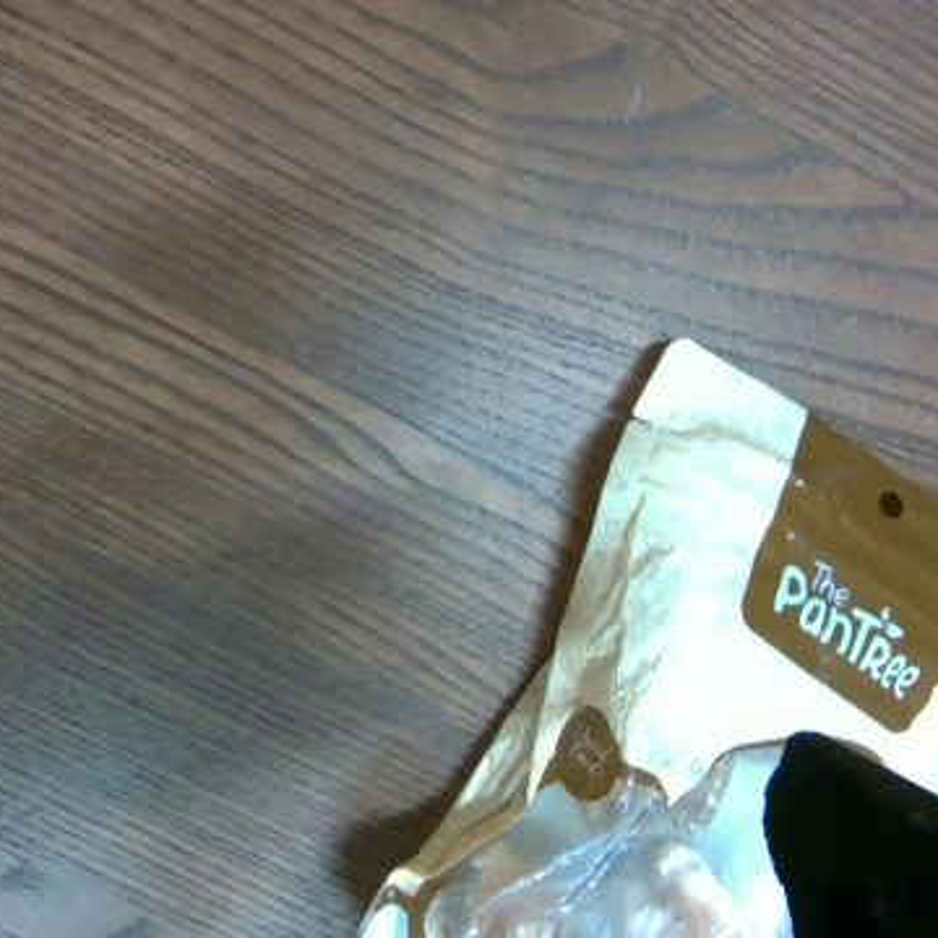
sideways offset the packet near [801, 600] vs gripper
I need it in centimetres. Round it. Return JSON. Use signs: + is left.
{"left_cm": -11}
What's the forward offset of the packet near [801, 600] from the fingertips along the tool axis (centimetres)? Round it. Return JSON.
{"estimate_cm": 11}
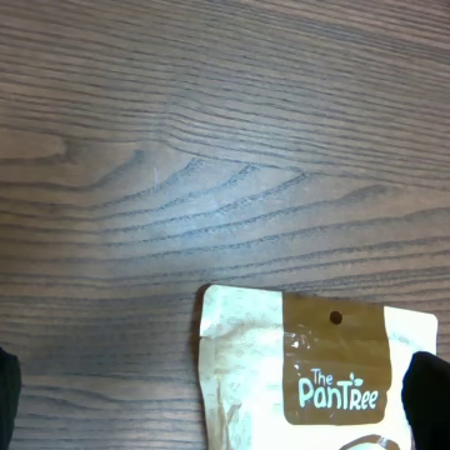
sideways offset the packet near [304, 356] vs gripper
I need it in centimetres. Round it. Return JSON. Count left as positive.
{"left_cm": -5}
What's the forward offset of the packet near [304, 356] from the fingertips along the tool axis (centimetres)? Round it. Return JSON.
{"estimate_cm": 9}
